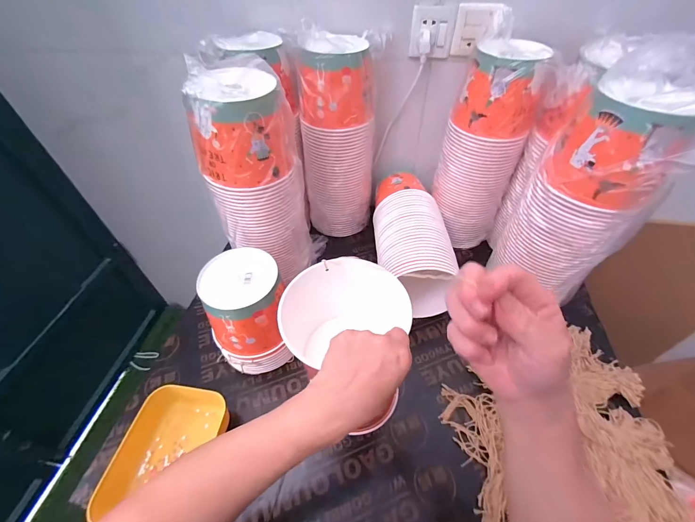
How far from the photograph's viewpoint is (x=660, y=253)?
106.8 centimetres

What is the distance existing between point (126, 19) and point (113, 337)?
1249 millimetres

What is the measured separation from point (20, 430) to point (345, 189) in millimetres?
1374

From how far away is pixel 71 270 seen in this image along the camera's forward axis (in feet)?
4.003

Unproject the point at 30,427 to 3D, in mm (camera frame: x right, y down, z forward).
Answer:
(-1109, 581, 1072)

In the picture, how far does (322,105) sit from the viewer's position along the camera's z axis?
611mm

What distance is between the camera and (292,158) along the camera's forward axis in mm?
544

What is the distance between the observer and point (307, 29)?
0.523 m

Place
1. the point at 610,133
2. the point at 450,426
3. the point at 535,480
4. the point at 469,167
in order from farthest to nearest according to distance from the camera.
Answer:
the point at 469,167, the point at 450,426, the point at 610,133, the point at 535,480

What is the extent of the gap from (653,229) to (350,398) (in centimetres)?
133.4

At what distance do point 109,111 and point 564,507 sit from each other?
1596 millimetres

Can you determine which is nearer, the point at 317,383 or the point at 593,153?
the point at 317,383

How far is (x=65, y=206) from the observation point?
1141mm

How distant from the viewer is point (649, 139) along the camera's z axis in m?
0.388

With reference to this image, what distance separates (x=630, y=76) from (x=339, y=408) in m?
0.552

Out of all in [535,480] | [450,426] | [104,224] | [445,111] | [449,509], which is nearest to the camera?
[535,480]

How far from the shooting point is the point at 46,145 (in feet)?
3.344

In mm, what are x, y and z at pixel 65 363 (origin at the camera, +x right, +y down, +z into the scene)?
(-1086, 393, 1181)

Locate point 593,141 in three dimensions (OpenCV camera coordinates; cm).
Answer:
(34.3, -16.6, 42.8)

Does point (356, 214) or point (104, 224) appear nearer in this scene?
point (356, 214)

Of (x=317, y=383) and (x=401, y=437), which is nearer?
(x=317, y=383)

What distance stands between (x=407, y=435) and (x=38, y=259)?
1.400 meters

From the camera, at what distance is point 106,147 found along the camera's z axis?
118.8cm
